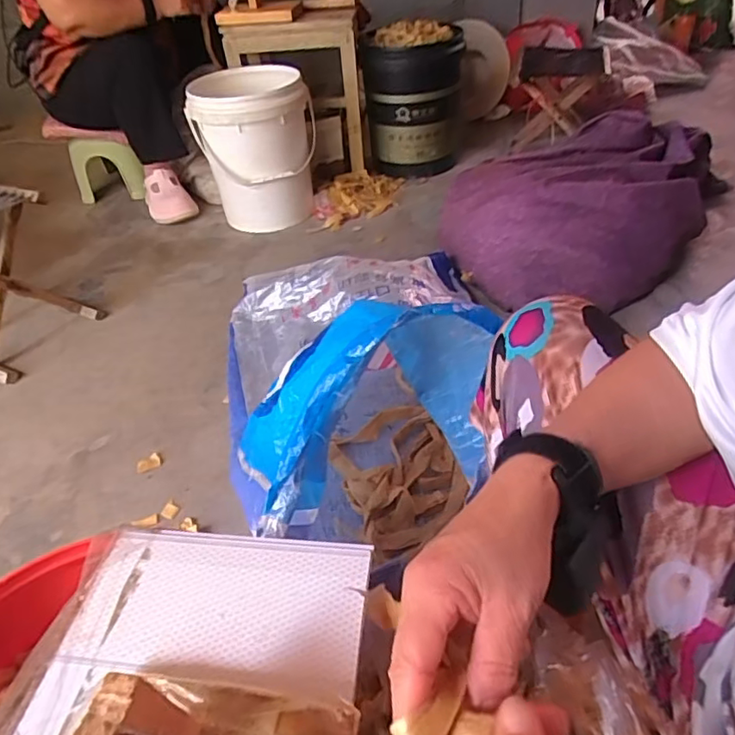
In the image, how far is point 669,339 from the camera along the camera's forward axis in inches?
15.01

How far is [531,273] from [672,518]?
76.8 cm

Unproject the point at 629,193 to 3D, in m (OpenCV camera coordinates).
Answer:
(0.517, -0.344, 1.121)

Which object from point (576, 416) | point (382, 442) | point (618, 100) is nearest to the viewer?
point (576, 416)

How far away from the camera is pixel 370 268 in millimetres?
1058

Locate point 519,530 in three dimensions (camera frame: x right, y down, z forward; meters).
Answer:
(0.076, 0.082, 0.285)

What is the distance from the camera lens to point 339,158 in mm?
1706

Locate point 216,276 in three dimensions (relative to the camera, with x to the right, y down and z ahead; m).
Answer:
(-0.369, -0.224, 1.387)

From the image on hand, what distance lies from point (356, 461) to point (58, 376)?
2.137 ft

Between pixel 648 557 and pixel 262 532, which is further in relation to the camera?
pixel 262 532

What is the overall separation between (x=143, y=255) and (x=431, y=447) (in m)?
1.008

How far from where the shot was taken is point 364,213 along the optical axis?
5.050 ft

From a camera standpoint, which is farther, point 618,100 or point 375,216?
point 618,100

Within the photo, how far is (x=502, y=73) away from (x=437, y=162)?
2.570 feet

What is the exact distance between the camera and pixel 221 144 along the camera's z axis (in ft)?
4.428

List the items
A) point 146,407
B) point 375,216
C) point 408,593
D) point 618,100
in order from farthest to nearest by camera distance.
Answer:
point 618,100, point 375,216, point 146,407, point 408,593

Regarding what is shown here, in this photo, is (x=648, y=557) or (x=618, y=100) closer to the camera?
(x=648, y=557)

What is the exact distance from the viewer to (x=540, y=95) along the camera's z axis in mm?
1616

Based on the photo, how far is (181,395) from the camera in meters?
1.057

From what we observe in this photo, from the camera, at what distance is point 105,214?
168.2cm

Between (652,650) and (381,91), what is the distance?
4.743 ft

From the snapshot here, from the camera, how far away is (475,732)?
0.794 feet

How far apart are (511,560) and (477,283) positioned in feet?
3.160
